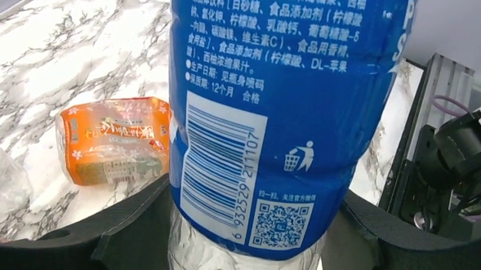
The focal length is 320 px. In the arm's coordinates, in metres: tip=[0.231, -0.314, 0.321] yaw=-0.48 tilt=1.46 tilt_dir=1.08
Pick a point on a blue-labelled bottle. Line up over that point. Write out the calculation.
Blue-labelled bottle: pixel (291, 28)
Spot straight below the gripper: (249, 174)
Error right in the picture ≈ -0.002 m
Error up in the picture ≈ -0.013 m, after correcting for the viewing angle (in raw pixels, the point is above the landing spot)
Picture right, in the arm's axes = (cos(yaw), sin(yaw)) = (cos(-0.48), sin(-0.48)) = (0.887, -0.462)
Picture up, in the arm's axes = (-sin(yaw), cos(yaw)) = (0.462, 0.887)
Move = error right * picture right + error up * picture up = -0.002 * (0.887, -0.462) + (-0.013) * (0.462, 0.887) = (-0.008, -0.011) m
Target = tip + move = (0.231, -0.314) + (-0.008, -0.011) = (0.223, -0.325) m
Length of the move = sqrt((-0.008)^2 + (-0.011)^2) = 0.014 m
Lined up already (within 0.02 m)? 0.014 < 0.02, so yes
